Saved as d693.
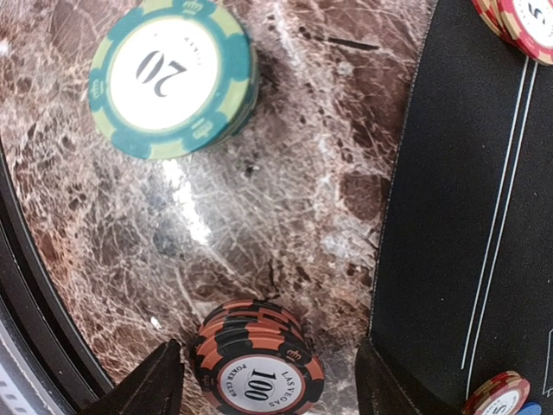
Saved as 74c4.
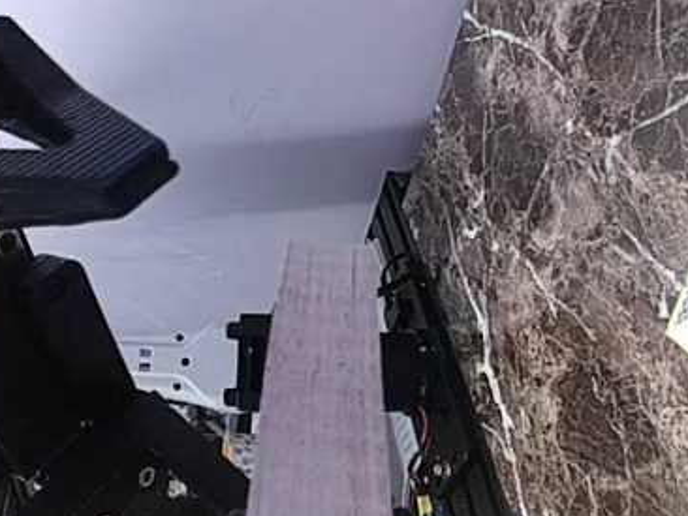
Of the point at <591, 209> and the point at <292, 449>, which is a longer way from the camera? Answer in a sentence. Looking at the point at <591, 209> and the point at <292, 449>, the one further back is the point at <591, 209>.
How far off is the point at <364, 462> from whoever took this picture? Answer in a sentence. In this image, the depth of the point at <364, 462> is roughly 8.8 cm.
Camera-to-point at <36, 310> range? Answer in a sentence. In camera coordinates, the point at <36, 310> has a depth of 15.2 cm.
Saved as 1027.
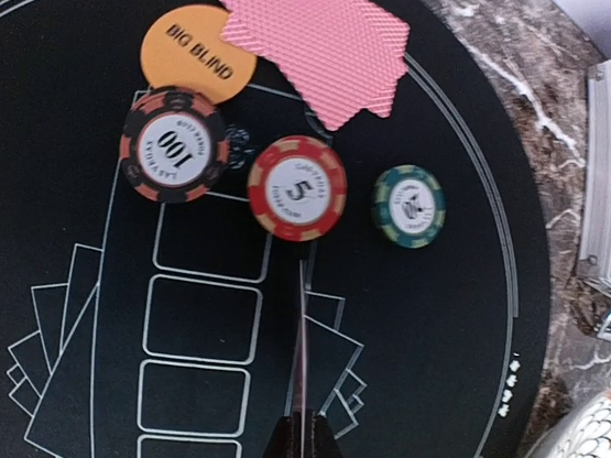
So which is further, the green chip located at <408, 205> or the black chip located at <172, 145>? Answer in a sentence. Of the green chip located at <408, 205> and the black chip located at <172, 145>, the one with the larger depth is the green chip.
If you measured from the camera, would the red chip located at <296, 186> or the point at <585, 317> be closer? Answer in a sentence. Comparing how far the red chip located at <296, 186> and the point at <585, 317> are from the camera, the nearer is the red chip located at <296, 186>.
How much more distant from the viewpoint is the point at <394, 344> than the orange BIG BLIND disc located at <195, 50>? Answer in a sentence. From the viewpoint, the point at <394, 344> is farther than the orange BIG BLIND disc located at <195, 50> by approximately 3.8 cm.
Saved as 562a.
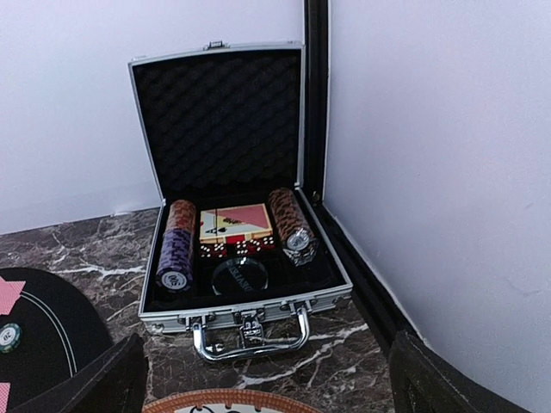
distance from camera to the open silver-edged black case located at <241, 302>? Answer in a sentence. The range from the camera to the open silver-edged black case located at <241, 302> is 25.7 cm.
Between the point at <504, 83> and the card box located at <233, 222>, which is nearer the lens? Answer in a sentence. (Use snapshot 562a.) Between the card box located at <233, 222> and the point at <504, 83>, the one more in the foreground is the point at <504, 83>.
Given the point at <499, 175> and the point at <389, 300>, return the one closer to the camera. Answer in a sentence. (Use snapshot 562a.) Of the point at <499, 175> and the point at <389, 300>, the shallower in depth is the point at <499, 175>.
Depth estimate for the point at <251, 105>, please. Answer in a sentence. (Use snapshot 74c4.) The depth of the point at <251, 105> is 55.2 cm.
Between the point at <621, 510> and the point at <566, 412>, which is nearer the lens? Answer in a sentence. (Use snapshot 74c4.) The point at <566, 412> and the point at <621, 510> differ in depth, and the closer of them is the point at <621, 510>.
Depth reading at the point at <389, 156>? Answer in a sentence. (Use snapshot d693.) The point at <389, 156> has a depth from the camera of 8.8 cm.
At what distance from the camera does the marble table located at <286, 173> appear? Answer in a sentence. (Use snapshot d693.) The marble table located at <286, 173> is at a depth of 9.0 cm.
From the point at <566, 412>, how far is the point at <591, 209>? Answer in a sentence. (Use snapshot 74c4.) The actual distance between the point at <566, 412> and the point at <591, 209> is close to 10.8 cm.
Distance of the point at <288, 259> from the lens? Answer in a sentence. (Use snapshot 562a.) The distance from the camera to the point at <288, 259> comes out to 32.7 cm.
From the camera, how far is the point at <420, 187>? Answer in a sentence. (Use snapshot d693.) From where the picture was taken, the point at <420, 187> is about 8.7 cm away.
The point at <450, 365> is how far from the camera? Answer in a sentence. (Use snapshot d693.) The point at <450, 365> is at a depth of 9.8 cm.
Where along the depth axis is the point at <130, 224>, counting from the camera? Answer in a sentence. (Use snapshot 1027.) Along the camera's viewing axis, the point at <130, 224> is 13.5 cm out.
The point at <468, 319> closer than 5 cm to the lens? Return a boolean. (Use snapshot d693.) false
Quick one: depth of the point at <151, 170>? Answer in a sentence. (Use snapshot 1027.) As far as I can tell, the point at <151, 170> is 12.6 cm from the camera.
